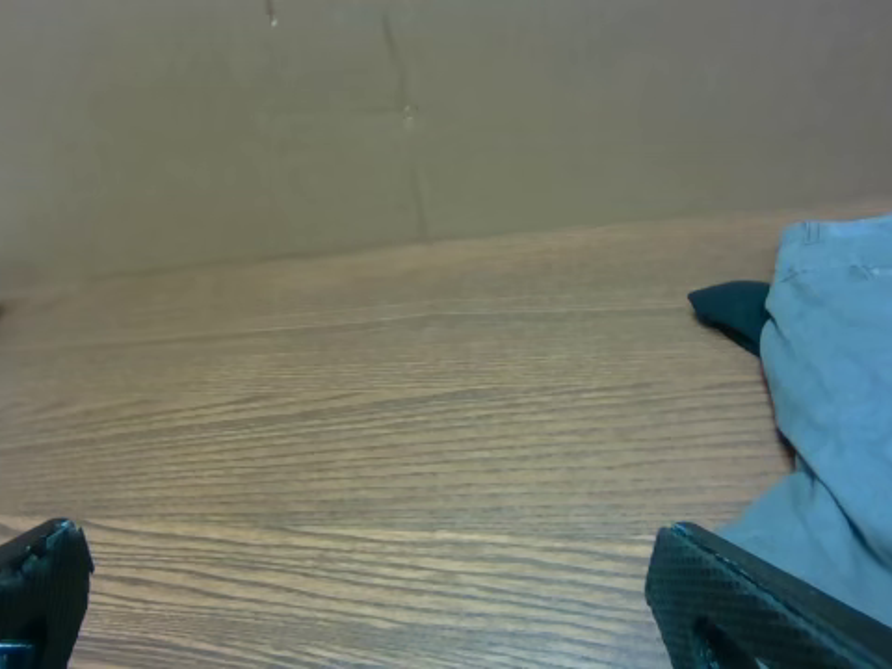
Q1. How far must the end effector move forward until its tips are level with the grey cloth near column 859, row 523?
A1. approx. 11.9 cm

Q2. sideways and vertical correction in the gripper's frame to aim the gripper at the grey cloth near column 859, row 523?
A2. right by 20.0 cm; down by 10.1 cm

